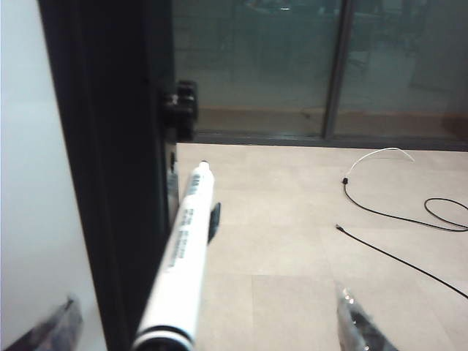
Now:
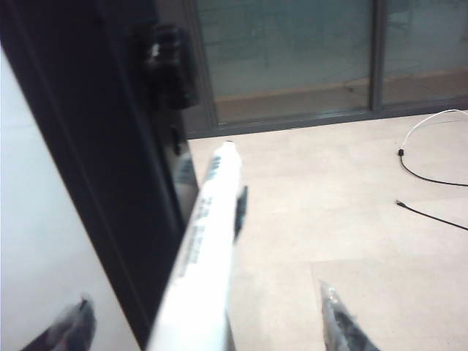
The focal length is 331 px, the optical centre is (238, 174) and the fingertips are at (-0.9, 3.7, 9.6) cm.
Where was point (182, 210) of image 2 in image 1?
[170, 216]
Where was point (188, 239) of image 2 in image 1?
[175, 240]
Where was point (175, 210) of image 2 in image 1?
[165, 216]
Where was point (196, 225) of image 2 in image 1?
[181, 230]
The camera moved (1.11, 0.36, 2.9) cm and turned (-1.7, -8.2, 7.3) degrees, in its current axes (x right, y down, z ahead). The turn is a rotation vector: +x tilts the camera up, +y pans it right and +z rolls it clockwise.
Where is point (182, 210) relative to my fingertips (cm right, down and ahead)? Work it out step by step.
In image 1: (170, 216)
Lens distortion: small
Corrected for the turn = (170, 216) rotated by (1.7, 8.2, -7.3) degrees = (223, 211)
Shift in x = 223 - 182 = 41 px
Pixels from centre = 223 - 238 = -15 px
Depth = (focal length * move right - pixels from centre * move ahead) / shift = (331 * 1.11 - (-15) * 2.9) / 41 = (367.41 - (-43.5)) / 41 = 410.91 / 41 = 10.0 cm
Right of the camera = (x - centre x) * depth / focal length = (182 - 238) * 10.0 / 331 = -1.7 cm
Down from the camera = (y - centre y) * depth / focal length = (210 - 174) * 10.0 / 331 = 1.1 cm
From the fingertips = (right, down, depth) - fingertips = (-1.7, 1.1, 10.0) - (-0.9, 3.7, 9.6) = (-0.8, -2.6, 0.4) cm
Between the fingers? no
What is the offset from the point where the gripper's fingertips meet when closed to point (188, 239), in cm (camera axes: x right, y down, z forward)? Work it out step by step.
In image 1: (175, 240)
Lens distortion: small
Corrected for the turn = (175, 240) rotated by (1.7, 8.2, -7.3) degrees = (231, 233)
Shift in x = 231 - 188 = 43 px
Pixels from centre = 231 - 238 = -7 px
Depth = (focal length * move right - pixels from centre * move ahead) / shift = (331 * 1.11 - (-7) * 2.9) / 43 = (367.41 - (-20.3)) / 43 = 387.71 / 43 = 9.0 cm
Right of the camera = (x - centre x) * depth / focal length = (188 - 238) * 9.0 / 331 = -1.4 cm
Down from the camera = (y - centre y) * depth / focal length = (239 - 174) * 9.0 / 331 = 1.8 cm
From the fingertips = (right, down, depth) - fingertips = (-1.4, 1.8, 9.0) - (-0.9, 3.7, 9.6) = (-0.5, -1.9, -0.6) cm
Between the fingers? no
